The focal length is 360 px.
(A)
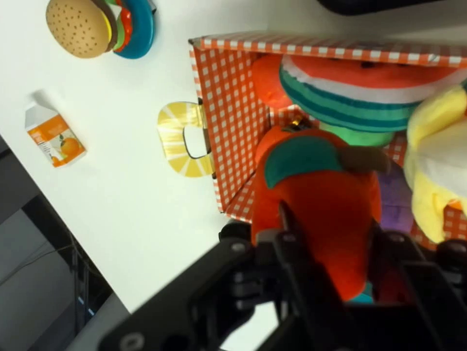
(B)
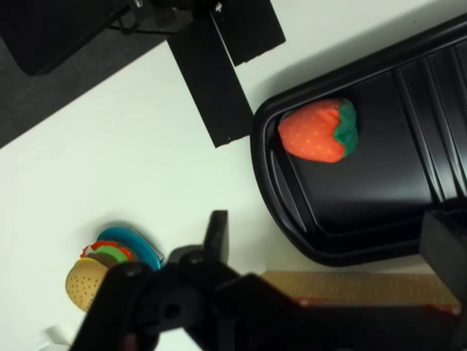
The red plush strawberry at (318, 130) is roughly 6 cm across.
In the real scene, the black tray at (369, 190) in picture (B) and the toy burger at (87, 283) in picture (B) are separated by 30 cm, point to point.
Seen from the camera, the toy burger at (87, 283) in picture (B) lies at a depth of 38 cm.
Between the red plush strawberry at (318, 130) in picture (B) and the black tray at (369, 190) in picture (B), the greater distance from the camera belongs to the black tray.
